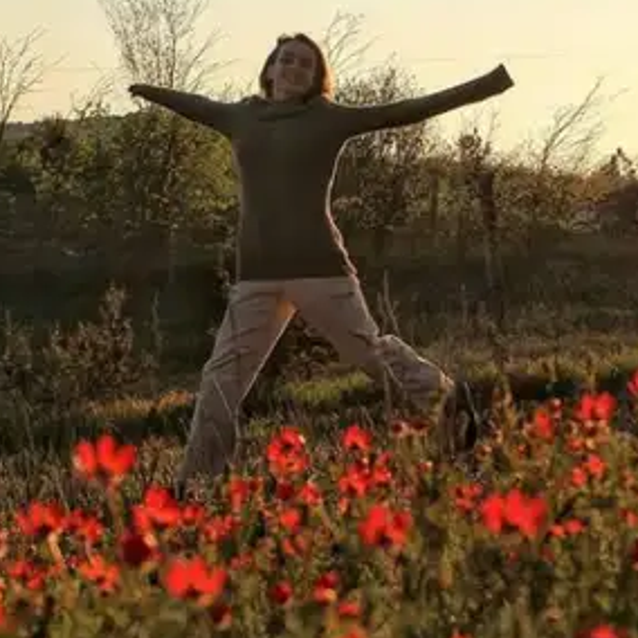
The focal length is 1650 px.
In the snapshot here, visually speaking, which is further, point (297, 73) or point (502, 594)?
point (297, 73)

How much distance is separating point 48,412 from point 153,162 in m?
16.2

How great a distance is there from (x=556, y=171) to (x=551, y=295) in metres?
8.11

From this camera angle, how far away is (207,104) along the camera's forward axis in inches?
296

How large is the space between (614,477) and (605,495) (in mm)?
70

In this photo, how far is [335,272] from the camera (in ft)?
23.3

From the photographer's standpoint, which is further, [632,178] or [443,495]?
[632,178]

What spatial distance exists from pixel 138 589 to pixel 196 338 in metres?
21.3

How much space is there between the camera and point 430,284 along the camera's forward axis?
2741 cm

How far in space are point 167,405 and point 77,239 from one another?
1784 cm

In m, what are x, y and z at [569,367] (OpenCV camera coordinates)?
(2.18, 0.42, 14.42)

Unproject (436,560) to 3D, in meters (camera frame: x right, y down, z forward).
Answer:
(0.24, 0.49, 3.33)

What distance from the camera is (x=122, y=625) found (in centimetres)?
283

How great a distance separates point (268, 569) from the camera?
142 inches

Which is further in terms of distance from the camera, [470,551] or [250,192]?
[250,192]

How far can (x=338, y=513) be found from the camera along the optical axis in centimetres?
436

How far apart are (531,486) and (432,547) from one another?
0.32 meters

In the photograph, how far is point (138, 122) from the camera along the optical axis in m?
31.8

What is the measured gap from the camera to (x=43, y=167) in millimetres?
34679

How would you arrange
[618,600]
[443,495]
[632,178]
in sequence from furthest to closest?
1. [632,178]
2. [443,495]
3. [618,600]

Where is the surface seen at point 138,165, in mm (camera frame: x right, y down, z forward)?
(-3424, -2914, 31155)

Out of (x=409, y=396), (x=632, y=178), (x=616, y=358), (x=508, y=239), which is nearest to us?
(x=409, y=396)

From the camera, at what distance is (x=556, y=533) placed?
10.2 feet
